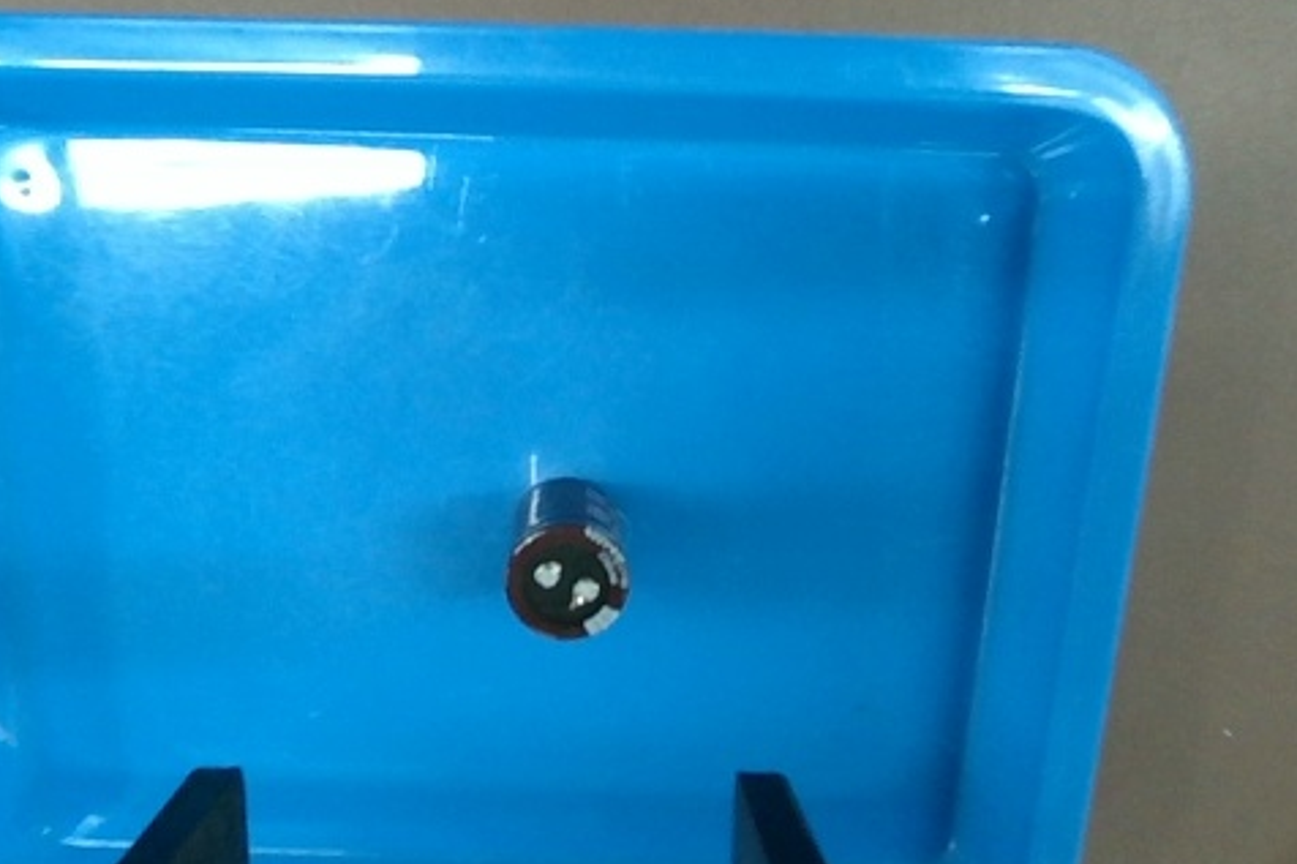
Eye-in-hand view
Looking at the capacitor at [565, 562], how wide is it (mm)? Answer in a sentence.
The capacitor at [565, 562] is roughly 28 mm across.
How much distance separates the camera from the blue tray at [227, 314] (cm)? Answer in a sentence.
The blue tray at [227, 314] is at a depth of 28.9 cm.
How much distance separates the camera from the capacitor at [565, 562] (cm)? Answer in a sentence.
Relative to the camera, the capacitor at [565, 562] sits at a depth of 25.9 cm.
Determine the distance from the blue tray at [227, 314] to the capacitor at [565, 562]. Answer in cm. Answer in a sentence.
The capacitor at [565, 562] lies at a distance from the blue tray at [227, 314] of about 11.7 cm.
